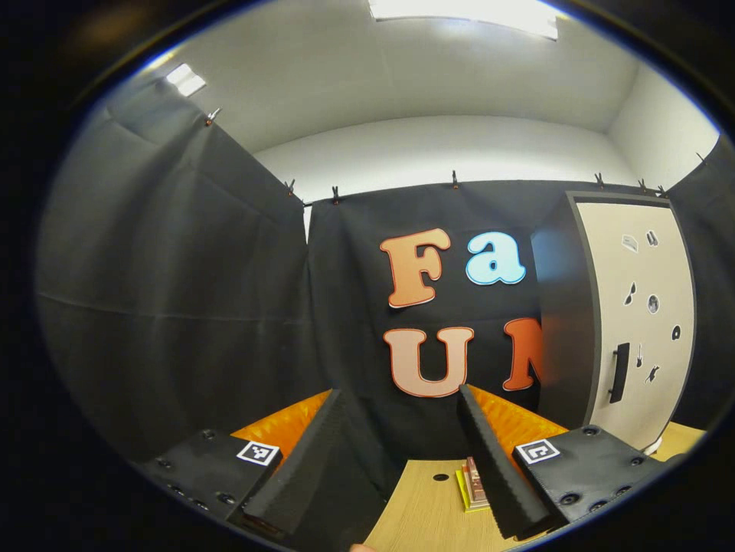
The scene depth at point (473, 194) is 964 millimetres.
The scene depth at the cabinet at (560, 336) is 470 millimetres.
The scene depth at point (439, 296) is 901 millimetres.
The scene depth at point (331, 157) is 1576 millimetres.
The scene depth at point (475, 228) is 921 millimetres.
The scene depth at point (507, 216) is 890 millimetres.
